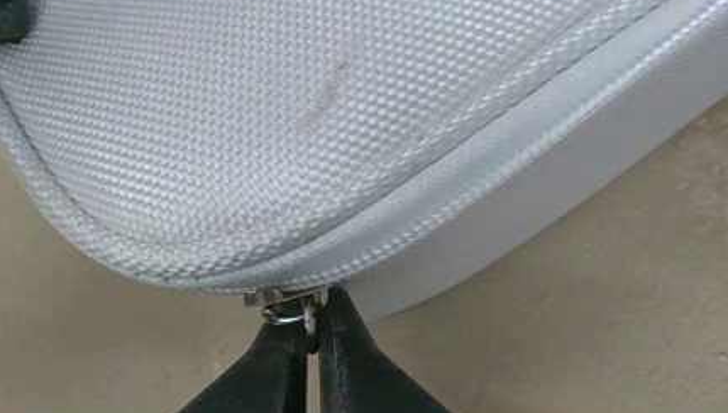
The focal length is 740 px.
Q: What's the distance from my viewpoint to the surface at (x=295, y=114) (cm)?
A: 11.4
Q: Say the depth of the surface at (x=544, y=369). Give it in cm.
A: 18.5
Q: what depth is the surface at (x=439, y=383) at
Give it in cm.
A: 18.7
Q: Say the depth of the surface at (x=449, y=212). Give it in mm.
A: 111
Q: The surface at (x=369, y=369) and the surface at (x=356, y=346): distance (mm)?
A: 10
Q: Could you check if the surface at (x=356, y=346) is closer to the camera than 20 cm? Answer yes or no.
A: yes
